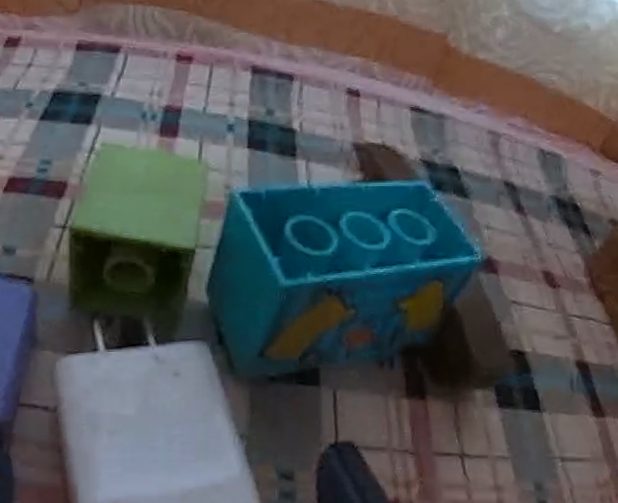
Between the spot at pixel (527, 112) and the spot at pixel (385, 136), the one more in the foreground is the spot at pixel (385, 136).
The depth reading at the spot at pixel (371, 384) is 16 centimeters.
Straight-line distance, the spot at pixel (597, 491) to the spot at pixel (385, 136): 18 centimeters.
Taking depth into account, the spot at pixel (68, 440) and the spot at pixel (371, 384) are 9 centimeters apart.
